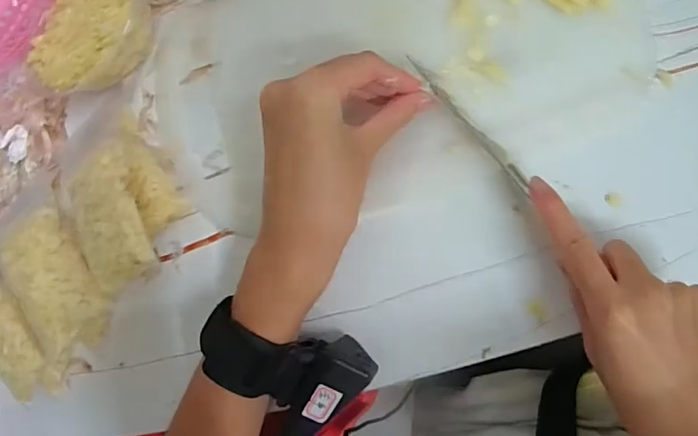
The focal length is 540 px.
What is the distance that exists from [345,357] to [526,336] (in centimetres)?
10.4

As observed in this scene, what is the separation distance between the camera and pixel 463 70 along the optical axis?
12.07 inches

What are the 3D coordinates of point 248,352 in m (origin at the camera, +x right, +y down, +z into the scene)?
(-0.055, 0.071, 0.281)

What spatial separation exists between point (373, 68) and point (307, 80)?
0.128ft

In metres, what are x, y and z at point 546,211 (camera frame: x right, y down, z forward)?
(0.097, -0.003, 0.254)

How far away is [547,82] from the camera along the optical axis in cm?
29.4

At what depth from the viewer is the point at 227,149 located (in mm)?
345

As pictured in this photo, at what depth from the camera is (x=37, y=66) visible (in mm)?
337

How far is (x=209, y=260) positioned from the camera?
0.352 metres

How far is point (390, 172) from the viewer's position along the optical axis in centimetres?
32.1

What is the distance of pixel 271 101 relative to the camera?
0.846 feet

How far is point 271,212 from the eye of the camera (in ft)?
0.892

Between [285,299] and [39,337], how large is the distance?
20.8cm

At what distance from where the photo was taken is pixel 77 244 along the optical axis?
34.4cm

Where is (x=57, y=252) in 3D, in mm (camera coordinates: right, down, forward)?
(-204, 21, 337)
